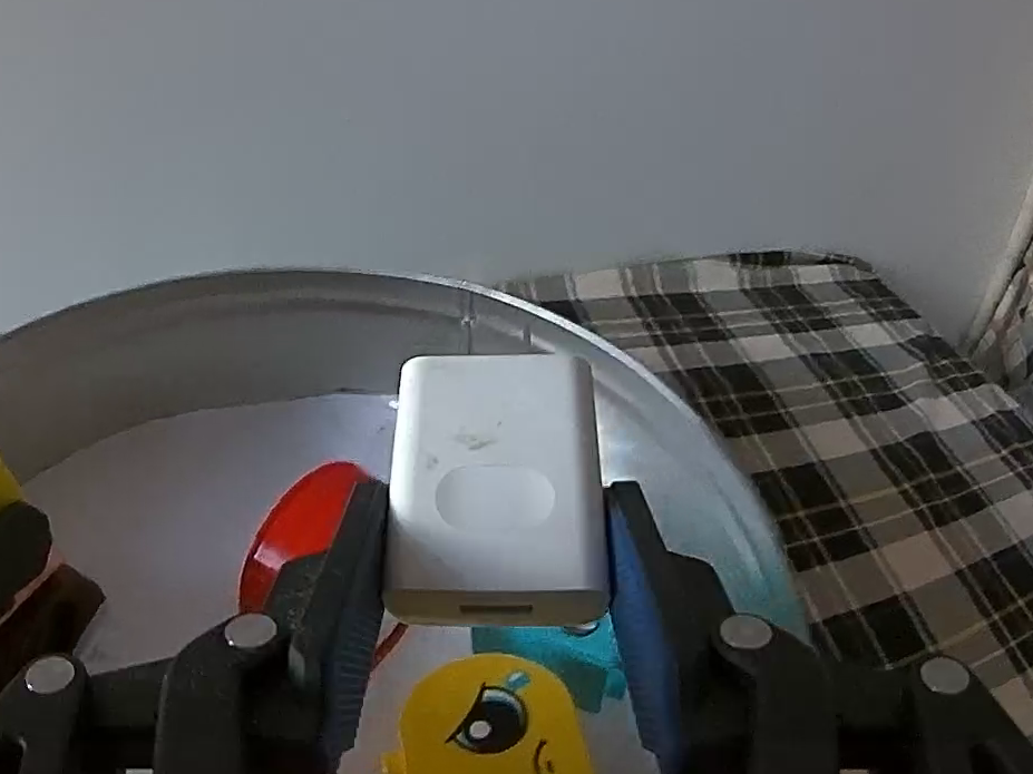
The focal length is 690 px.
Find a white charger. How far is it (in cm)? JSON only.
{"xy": [498, 523], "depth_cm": 10.7}
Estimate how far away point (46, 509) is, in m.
0.205
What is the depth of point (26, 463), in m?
0.212
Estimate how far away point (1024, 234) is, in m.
0.410
